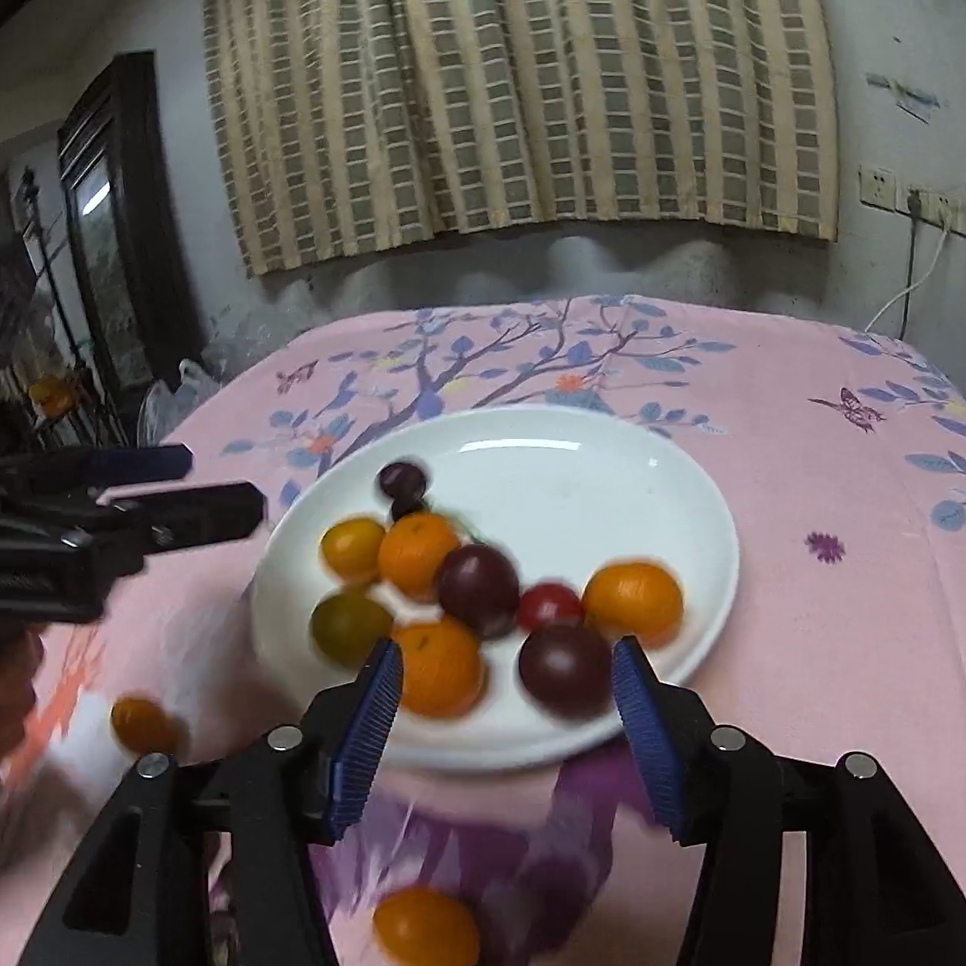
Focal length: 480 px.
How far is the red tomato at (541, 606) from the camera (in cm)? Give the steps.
Actual size ≈ 2.7 cm
Endpoints: (518, 610), (579, 600)
Size in the image = √((579 - 518)² + (610 - 600)²) = 62 px
Depth = focal length × actual size / size in the image = 480 × 2.7 / 62 = 20.9 cm
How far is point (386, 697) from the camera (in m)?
0.103
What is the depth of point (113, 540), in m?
0.085
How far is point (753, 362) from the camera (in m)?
0.410
